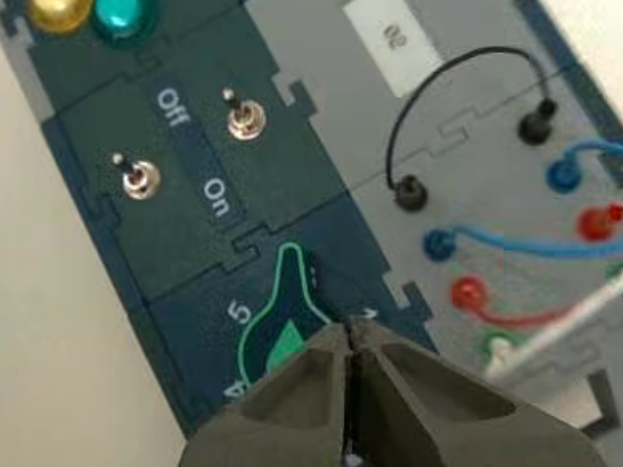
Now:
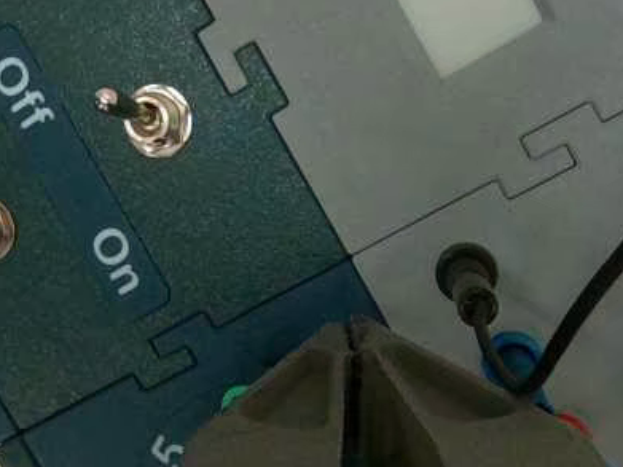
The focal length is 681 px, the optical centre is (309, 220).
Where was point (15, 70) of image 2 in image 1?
[170, 95]
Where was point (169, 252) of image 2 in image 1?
[247, 191]
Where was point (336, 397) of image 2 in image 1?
on the gripper
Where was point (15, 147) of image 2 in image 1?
[165, 136]
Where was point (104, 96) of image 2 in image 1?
[227, 93]
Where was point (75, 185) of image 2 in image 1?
[197, 155]
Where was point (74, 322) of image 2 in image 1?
[188, 233]
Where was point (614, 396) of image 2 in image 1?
[496, 264]
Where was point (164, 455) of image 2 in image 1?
[235, 313]
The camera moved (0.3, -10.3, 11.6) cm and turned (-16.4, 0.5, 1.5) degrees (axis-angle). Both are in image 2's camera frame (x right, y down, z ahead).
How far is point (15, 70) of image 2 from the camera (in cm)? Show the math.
Match in image 1: (170, 95)
Lens distortion: small
With the camera's turn undone = (170, 95) rotated by (16.4, -0.5, -1.5) degrees = (143, -120)
Shift in y = -120 - 70 = -190 px
Pixels from centre = -120 - 220 = -340 px
Depth = (focal length * move down - pixels from centre * move ahead) / shift = (681 * (-10.3) - (-340) * 11.6) / (-190) = (-7014.3 - (-3944)) / (-190) = -3070.3 / (-190) = 16.2 cm
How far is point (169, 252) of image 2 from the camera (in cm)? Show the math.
Match in image 1: (247, 191)
Lens distortion: small
With the camera's turn undone = (247, 191) rotated by (16.4, -0.5, -1.5) degrees = (234, -11)
Shift in y = -11 - 252 = -263 px
Pixels from centre = -11 - 220 = -231 px
Depth = (focal length * move down - pixels from centre * move ahead) / shift = (681 * (-10.3) - (-231) * 11.6) / (-263) = (-7014.3 - (-2679.6)) / (-263) = -4334.7 / (-263) = 16.5 cm
